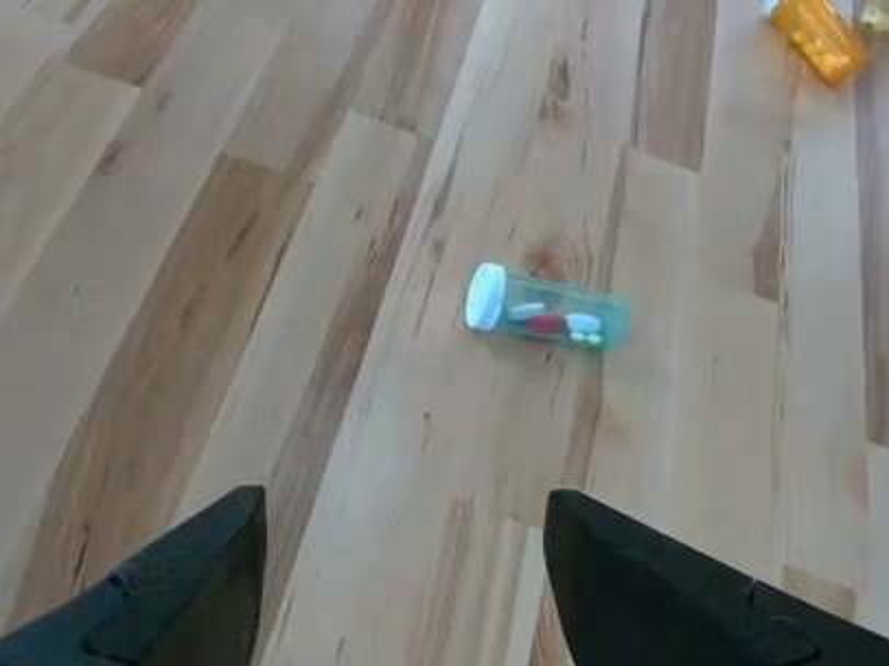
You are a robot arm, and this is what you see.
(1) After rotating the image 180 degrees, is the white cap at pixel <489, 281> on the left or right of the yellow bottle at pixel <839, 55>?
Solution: right
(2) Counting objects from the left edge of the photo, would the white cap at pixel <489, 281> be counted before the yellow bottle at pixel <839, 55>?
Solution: yes
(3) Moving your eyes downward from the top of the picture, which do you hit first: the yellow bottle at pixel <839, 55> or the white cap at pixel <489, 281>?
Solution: the yellow bottle
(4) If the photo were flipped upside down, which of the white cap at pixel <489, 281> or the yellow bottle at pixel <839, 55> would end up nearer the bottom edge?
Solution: the yellow bottle
